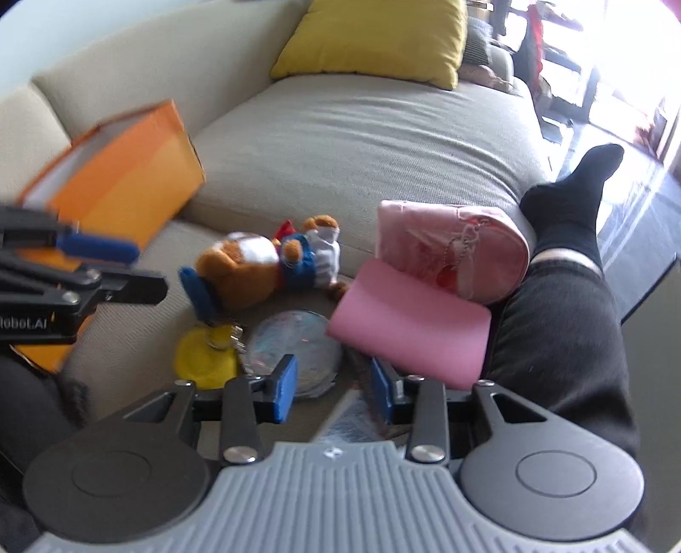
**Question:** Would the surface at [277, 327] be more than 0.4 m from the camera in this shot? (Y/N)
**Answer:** N.

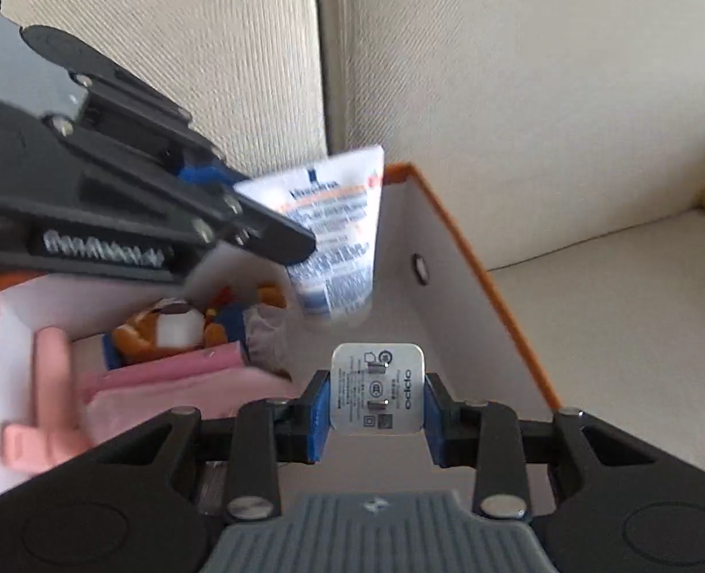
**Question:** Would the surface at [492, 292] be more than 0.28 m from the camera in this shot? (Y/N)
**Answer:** N.

